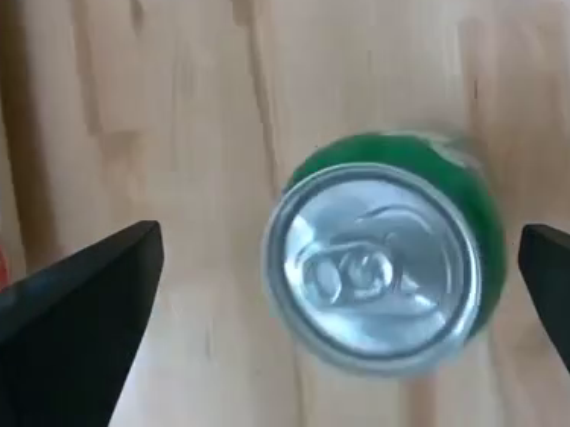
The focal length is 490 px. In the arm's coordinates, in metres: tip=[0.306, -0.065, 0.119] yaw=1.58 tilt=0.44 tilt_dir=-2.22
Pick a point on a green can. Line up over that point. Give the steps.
Green can: at (385, 259)
Spot straight below the gripper: (354, 233)
Error right in the picture ≈ 0.008 m
Error up in the picture ≈ -0.006 m
Picture right, in the arm's axes = (cos(yaw), sin(yaw)) = (cos(1.58), sin(1.58)) = (-0.009, 1.000)
Picture up, in the arm's axes = (-sin(yaw), cos(yaw)) = (-1.000, -0.009)
Move = error right * picture right + error up * picture up = 0.008 * (-0.009, 1.000) + (-0.006) * (-1.000, -0.009) = (0.006, 0.008) m
Target = tip + move = (0.306, -0.065) + (0.006, 0.008) = (0.312, -0.057) m
Distance to move = sqrt(0.006^2 + 0.008^2) = 0.010 m
Lined up before moving (within 0.02 m)? 0.010 < 0.02, so yes
